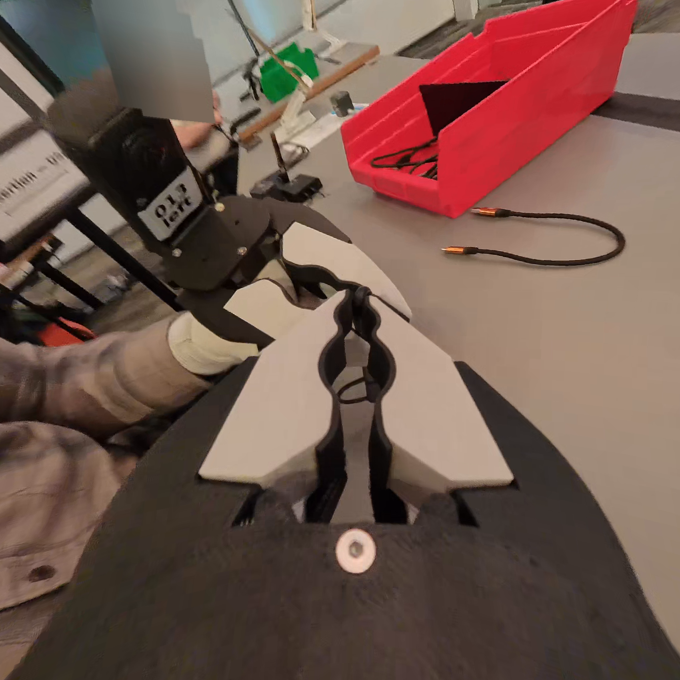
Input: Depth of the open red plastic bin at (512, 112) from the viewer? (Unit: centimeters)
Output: About 31.4 centimeters.
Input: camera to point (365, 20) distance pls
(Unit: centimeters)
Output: About 377.7 centimeters.
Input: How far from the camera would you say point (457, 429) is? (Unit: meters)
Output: About 0.074 meters.
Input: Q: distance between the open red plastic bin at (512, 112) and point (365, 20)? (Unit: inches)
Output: About 199.0 inches.
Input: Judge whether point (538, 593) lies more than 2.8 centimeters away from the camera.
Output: Yes.
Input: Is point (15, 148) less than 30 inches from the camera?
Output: Yes.
